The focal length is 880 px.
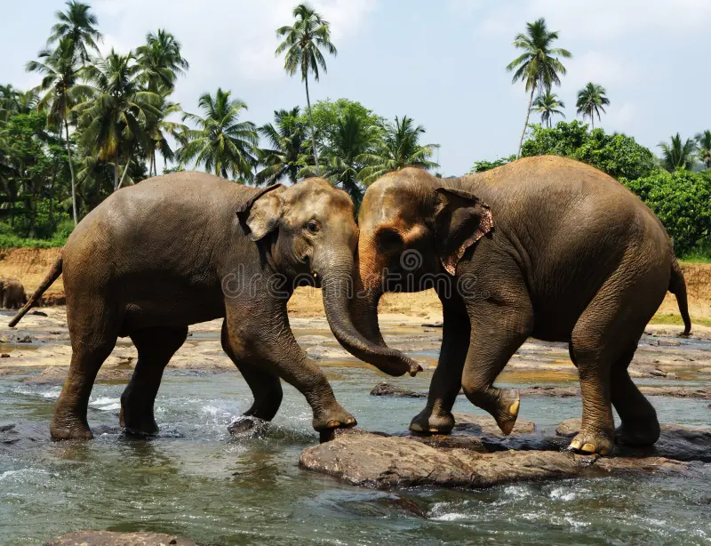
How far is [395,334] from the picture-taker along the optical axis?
27.5 metres

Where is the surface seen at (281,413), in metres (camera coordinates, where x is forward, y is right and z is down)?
(9.86, -0.83, 1.58)

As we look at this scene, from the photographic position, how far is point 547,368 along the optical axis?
658 inches

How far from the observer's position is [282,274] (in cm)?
737

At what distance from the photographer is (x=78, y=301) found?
7.72 m

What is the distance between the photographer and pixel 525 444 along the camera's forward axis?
299 inches

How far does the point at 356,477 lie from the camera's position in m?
6.08

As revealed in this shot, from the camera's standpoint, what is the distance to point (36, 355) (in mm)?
15711

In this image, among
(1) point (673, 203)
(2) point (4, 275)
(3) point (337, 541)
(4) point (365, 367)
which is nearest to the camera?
(3) point (337, 541)

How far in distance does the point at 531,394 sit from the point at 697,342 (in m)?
17.5

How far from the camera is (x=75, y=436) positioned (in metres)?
7.80

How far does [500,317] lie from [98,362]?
3.60 metres

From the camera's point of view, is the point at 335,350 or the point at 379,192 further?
the point at 335,350

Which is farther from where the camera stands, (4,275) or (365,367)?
(4,275)

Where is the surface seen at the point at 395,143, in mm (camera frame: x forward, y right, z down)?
(50938, 2347, -7506)

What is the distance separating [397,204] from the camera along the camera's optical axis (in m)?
7.04

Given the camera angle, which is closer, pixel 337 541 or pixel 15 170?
pixel 337 541

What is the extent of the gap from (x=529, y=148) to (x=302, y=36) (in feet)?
52.2

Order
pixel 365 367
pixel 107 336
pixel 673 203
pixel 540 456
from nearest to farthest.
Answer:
pixel 540 456
pixel 107 336
pixel 365 367
pixel 673 203

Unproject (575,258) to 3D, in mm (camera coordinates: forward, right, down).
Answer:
(6930, 1737, -116)

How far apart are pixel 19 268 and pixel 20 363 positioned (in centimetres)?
3582

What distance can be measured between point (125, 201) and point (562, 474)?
428 centimetres

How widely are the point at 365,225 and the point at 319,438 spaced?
84.0 inches
